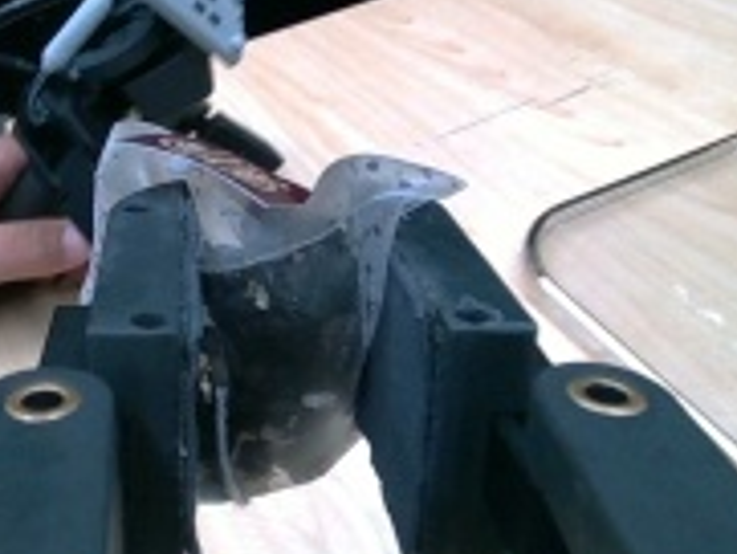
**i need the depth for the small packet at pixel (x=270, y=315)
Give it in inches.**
Approximately 3.7 inches.

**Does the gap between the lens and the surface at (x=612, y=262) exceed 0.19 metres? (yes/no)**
Yes

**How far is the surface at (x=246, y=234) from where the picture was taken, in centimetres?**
Depth: 10.0 centimetres.

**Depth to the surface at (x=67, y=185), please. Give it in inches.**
The depth is 12.0 inches.

